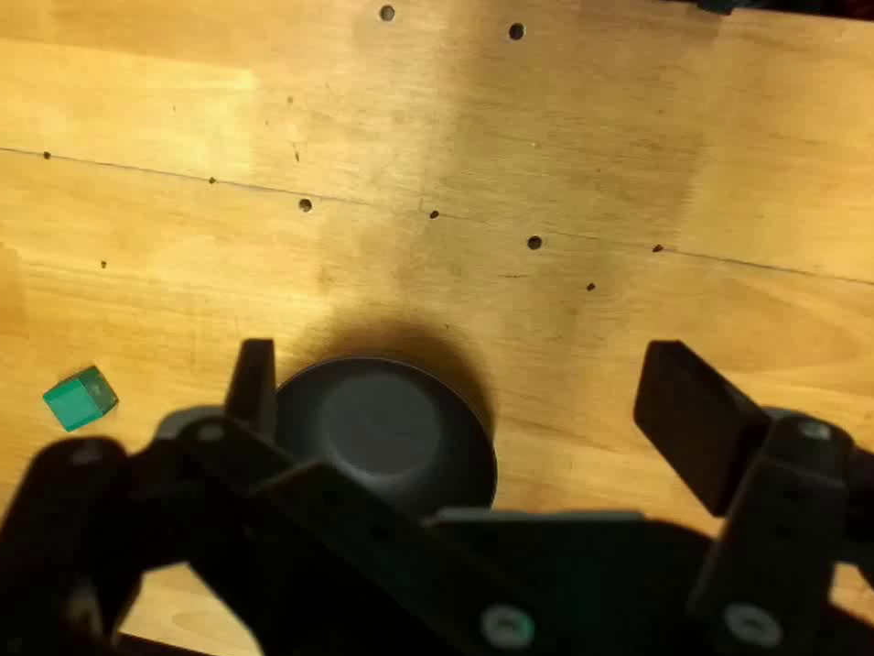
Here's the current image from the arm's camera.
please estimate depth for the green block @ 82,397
0.565 meters.
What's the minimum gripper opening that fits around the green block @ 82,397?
0.050 meters.
